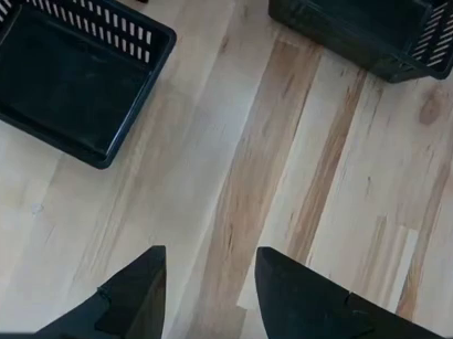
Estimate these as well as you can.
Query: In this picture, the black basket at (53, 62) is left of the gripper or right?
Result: Left, no doubt.
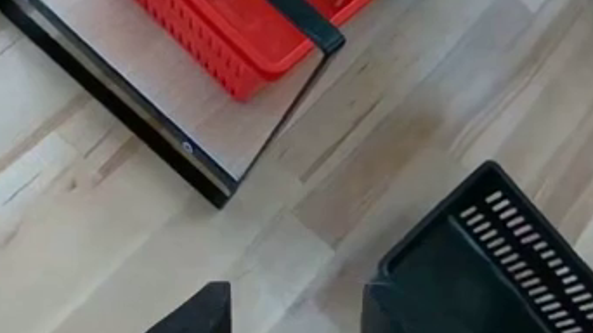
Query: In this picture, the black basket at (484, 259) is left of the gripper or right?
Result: Right, no doubt.
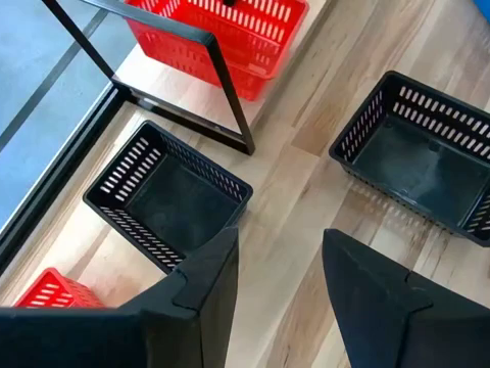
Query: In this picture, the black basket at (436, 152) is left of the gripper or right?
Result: Right, no doubt.
